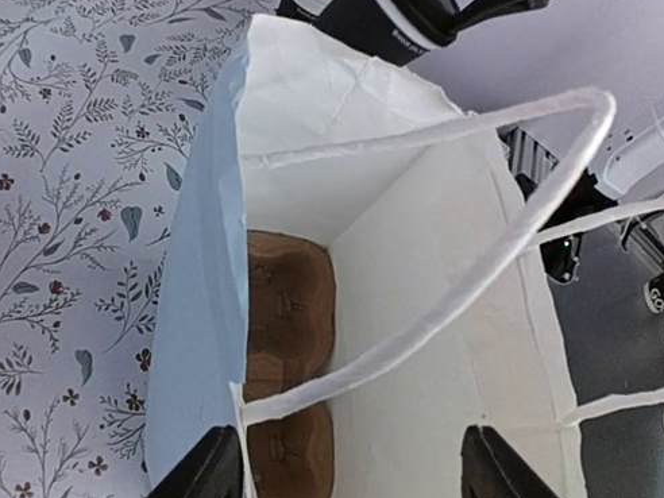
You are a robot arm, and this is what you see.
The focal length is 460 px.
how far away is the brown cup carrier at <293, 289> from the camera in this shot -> 343 mm.
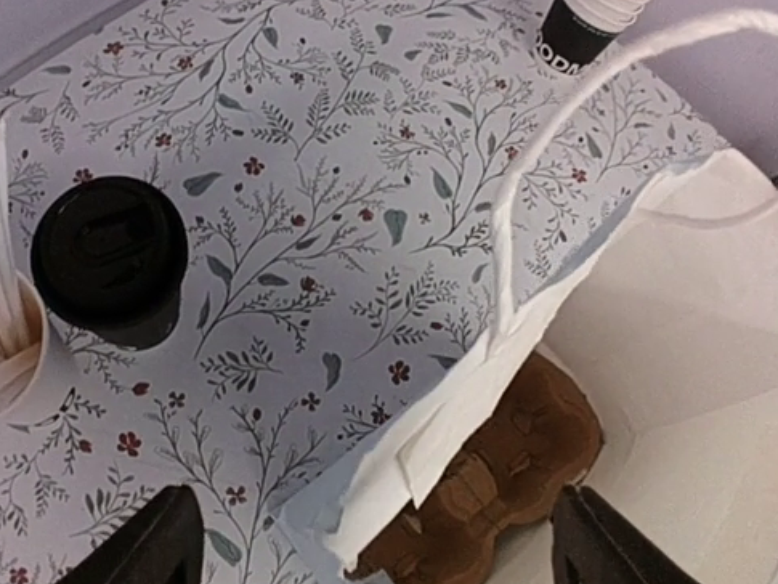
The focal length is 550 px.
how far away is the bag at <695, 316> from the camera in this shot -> 237 mm.
